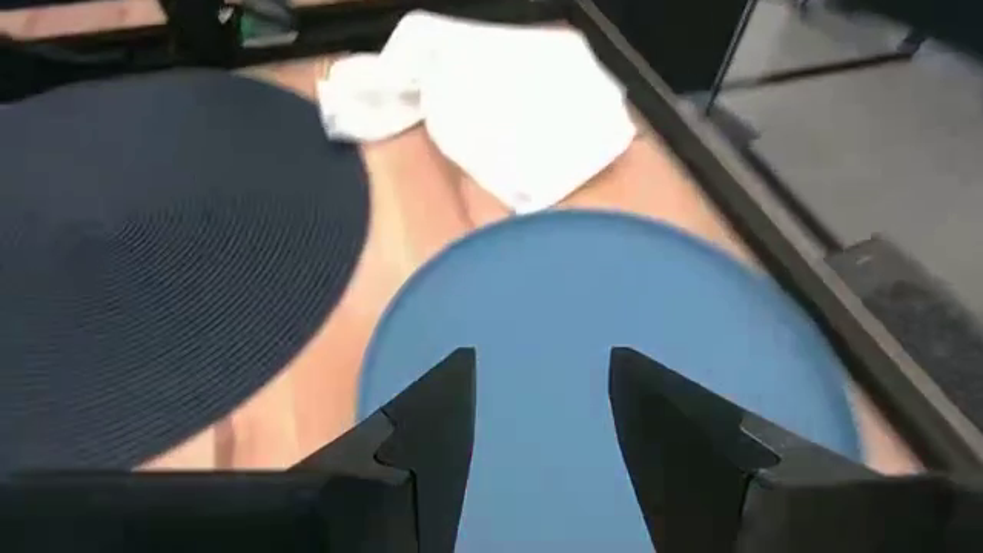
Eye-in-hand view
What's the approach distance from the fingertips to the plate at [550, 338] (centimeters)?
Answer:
18
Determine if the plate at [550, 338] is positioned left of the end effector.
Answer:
Nope.
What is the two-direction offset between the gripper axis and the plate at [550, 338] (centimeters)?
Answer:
right by 2, down by 9
